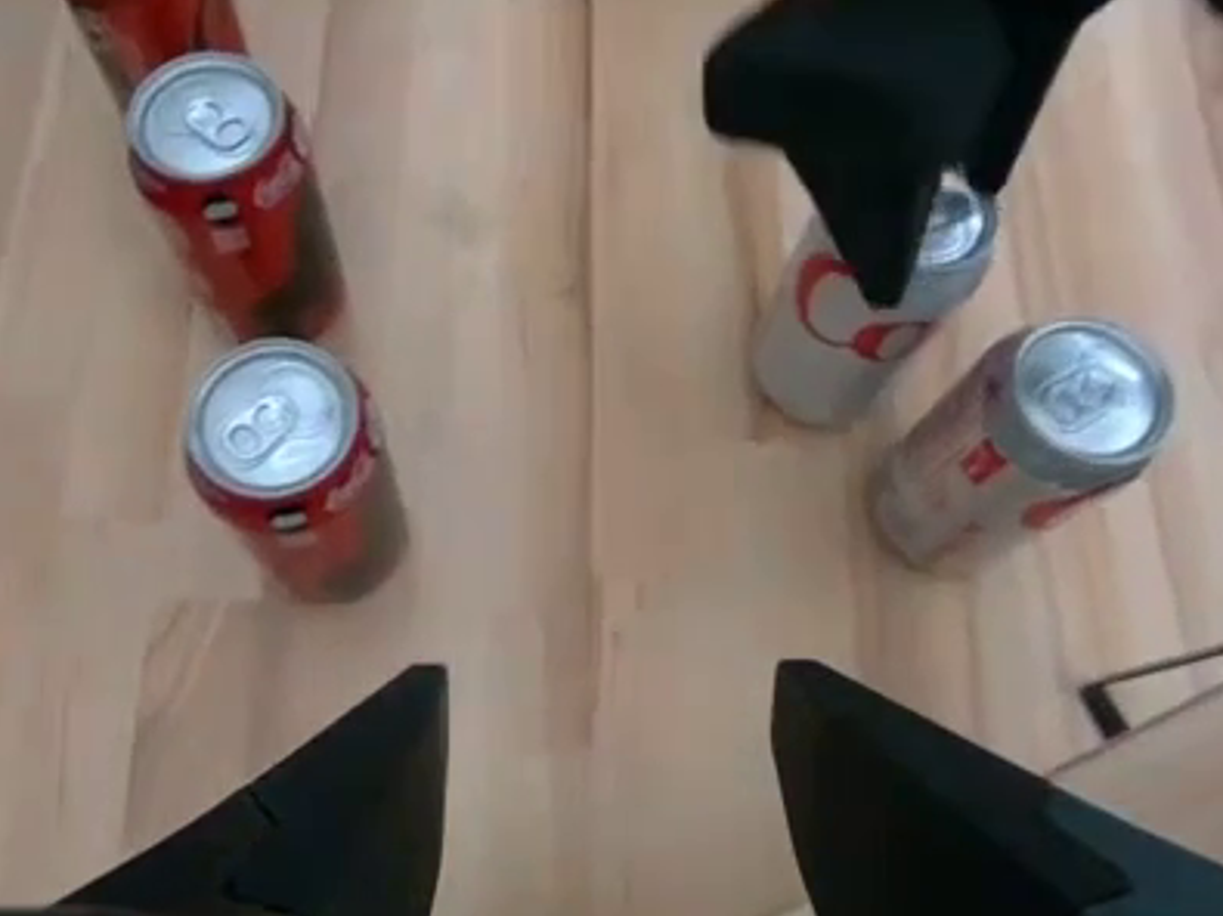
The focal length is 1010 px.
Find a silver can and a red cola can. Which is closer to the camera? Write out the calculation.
Silver can: pixel (834, 345), depth: about 38.9 cm
Red cola can: pixel (221, 165), depth: about 34.7 cm
Compare the depths: 34.7 < 38.9
Closer: red cola can
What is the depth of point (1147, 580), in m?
0.44
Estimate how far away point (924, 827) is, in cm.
7.4
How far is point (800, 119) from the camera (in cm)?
23.4
